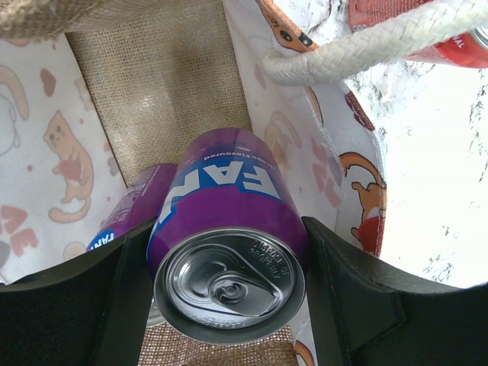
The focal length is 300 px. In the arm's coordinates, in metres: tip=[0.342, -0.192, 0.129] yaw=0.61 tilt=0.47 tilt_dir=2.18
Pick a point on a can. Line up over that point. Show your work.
Can: at (227, 249)
Spot straight below the gripper: (232, 224)
Gap right in the picture ≈ 0.001 m
Gap up in the picture ≈ 0.017 m (measured parallel to the ground, though from here the point appears below the landing spot)
Picture right, in the arm's axes = (cos(yaw), sin(yaw)) = (cos(0.61), sin(0.61)) = (0.820, 0.573)
Picture up, in the arm's axes = (-sin(yaw), cos(yaw)) = (-0.573, 0.820)
Move = gap right × picture right + gap up × picture up = 0.001 × (0.820, 0.573) + 0.017 × (-0.573, 0.820) = (-0.009, 0.015) m
Target = tip + move = (0.342, -0.192) + (-0.009, 0.015) = (0.333, -0.177) m
Length of the move = √((-0.009)² + 0.015²) = 0.017 m
Lined up before moving (within 0.02 m)? 0.017 < 0.02, so yes
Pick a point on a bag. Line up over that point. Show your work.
Bag: at (163, 80)
Spot straight below the gripper: (232, 224)
Gap right in the picture ≈ -0.053 m
Gap up in the picture ≈ 0.062 m
Picture right, in the arm's axes = (cos(yaw), sin(yaw)) = (cos(0.61), sin(0.61)) = (0.820, 0.573)
Picture up, in the arm's axes = (-sin(yaw), cos(yaw)) = (-0.573, 0.820)
Move = gap right × picture right + gap up × picture up = -0.053 × (0.820, 0.573) + 0.062 × (-0.573, 0.820) = (-0.079, 0.020) m
Target = tip + move = (0.342, -0.192) + (-0.079, 0.020) = (0.263, -0.172) m
Length of the move = √((-0.079)² + 0.020²) = 0.081 m
Lined up before moving (within 0.02 m)? 0.081 ≥ 0.02, so no
